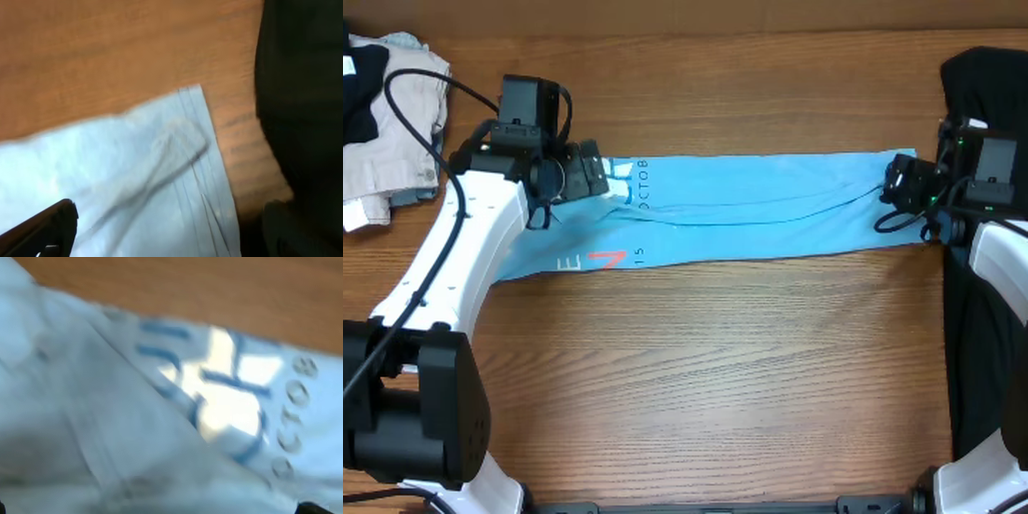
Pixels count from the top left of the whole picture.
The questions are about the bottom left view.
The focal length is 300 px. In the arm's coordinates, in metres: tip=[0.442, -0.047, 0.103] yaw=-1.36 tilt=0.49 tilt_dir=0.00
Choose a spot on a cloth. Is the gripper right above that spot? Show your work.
Cloth: at (131, 424)
Going straight down, the gripper lands at: (131, 459)
Gap right in the image ≈ 0.000 m
Gap up in the image ≈ 0.024 m
Image right, in the arm's axes = (cos(yaw), sin(yaw)) = (cos(-1.36), sin(-1.36)) = (0.209, -0.978)
Image up, in the arm's axes = (-sin(yaw), cos(yaw)) = (0.978, 0.209)
Move = gap right × image right + gap up × image up = 0.000 × (0.209, -0.978) + 0.024 × (0.978, 0.209) = (0.023, 0.005) m
New position = tip + move = (0.442, -0.047) + (0.023, 0.005) = (0.465, -0.042) m
Length of the move = √(0.023² + 0.005²) = 0.024 m
Lined up (within 0.02 m)? 0.024 ≥ 0.02, so no
